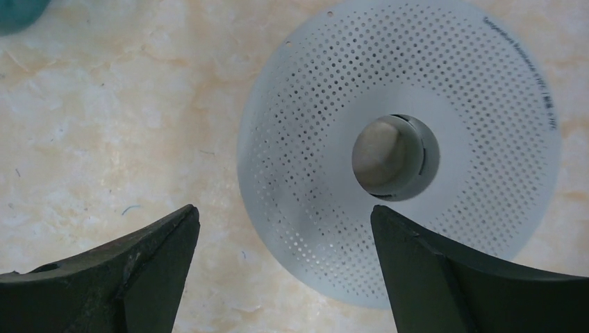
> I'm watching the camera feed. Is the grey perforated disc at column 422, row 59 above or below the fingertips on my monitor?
above
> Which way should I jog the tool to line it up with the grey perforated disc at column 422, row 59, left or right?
right
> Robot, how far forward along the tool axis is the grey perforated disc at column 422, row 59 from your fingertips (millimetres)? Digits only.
85
